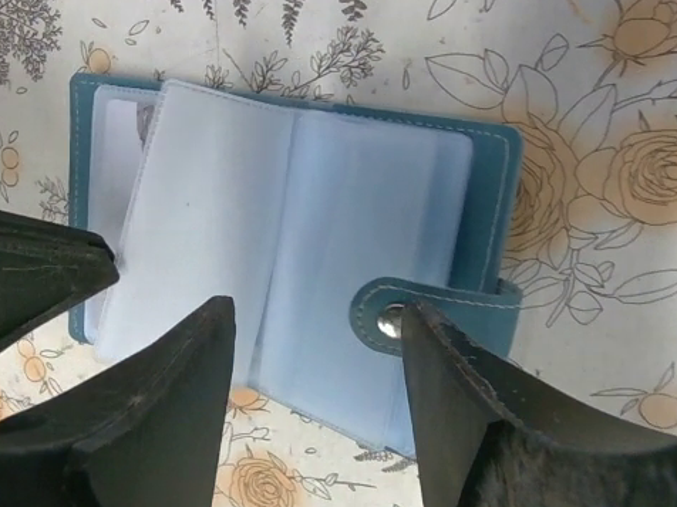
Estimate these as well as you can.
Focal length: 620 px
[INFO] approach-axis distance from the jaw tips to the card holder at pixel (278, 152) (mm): 63
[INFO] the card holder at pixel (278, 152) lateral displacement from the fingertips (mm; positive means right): -13
